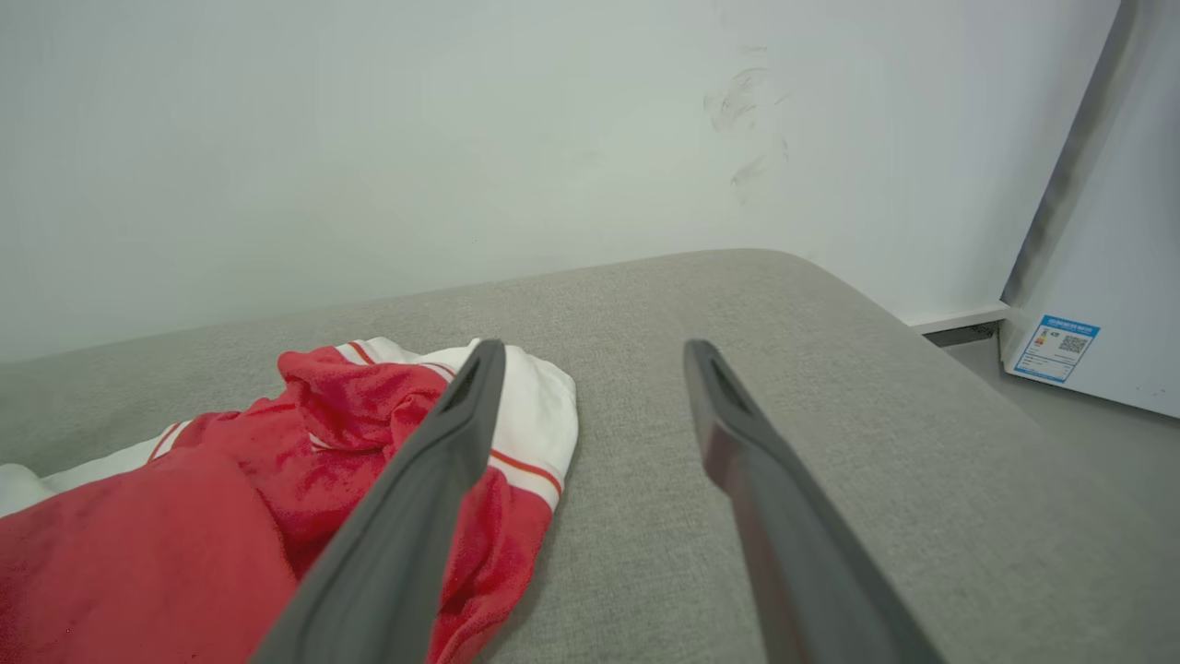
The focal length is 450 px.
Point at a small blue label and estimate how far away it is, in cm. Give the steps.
Location: (1056, 349)
Opposite edges: (1037, 379), (1072, 321)
Size in the image = sqrt((1072 - 1037)^2 + (379 - 321)^2) = 68 px
Physical size: about 10.1 cm
Distance from the camera = focal length * physical size / size in the image = 450 * 10.1 / 68 = 66.8 cm
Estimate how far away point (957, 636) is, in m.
0.16
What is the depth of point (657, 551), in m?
0.19
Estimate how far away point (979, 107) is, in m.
0.59
